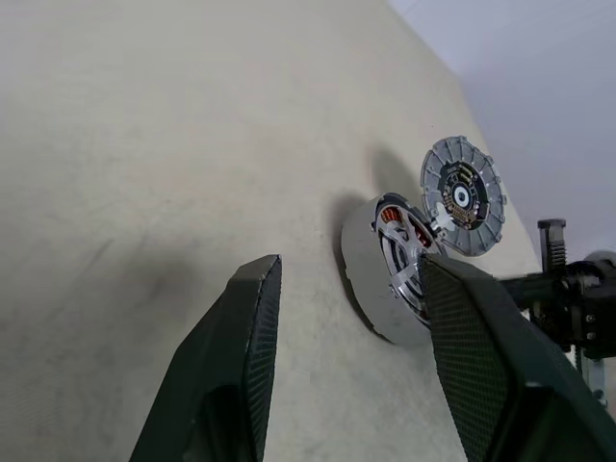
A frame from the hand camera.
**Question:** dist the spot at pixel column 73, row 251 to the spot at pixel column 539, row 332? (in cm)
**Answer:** approx. 11.9 cm

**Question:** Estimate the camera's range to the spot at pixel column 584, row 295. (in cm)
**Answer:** approx. 19.7 cm

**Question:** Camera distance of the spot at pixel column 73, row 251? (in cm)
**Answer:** approx. 11.0 cm

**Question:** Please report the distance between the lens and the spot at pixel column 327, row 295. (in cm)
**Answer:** approx. 18.6 cm

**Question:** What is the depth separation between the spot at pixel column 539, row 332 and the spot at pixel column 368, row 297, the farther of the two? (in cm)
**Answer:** approx. 12.7 cm

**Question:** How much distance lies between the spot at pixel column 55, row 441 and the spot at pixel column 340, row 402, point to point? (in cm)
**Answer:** approx. 10.7 cm

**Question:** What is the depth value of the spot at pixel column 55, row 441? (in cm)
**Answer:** approx. 9.1 cm

